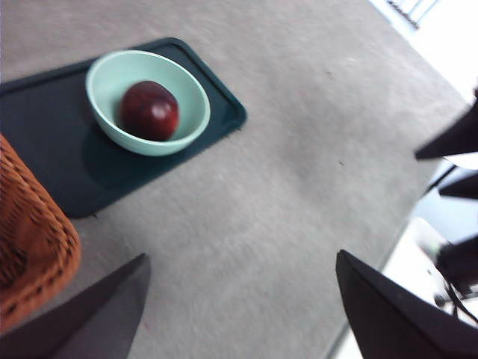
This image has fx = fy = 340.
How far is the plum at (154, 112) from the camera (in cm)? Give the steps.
True size ≈ 6.1 cm
Edge pixels: (121, 100), (178, 121)
Size in the image = √((178 − 121)² + (121 − 100)²) = 61 px
Distance = focal length × true size ÷ size in the image = 340 × 6.1 ÷ 61 = 34.0 cm
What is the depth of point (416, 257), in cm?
47.6
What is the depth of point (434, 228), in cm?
52.3
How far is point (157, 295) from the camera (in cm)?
31.3
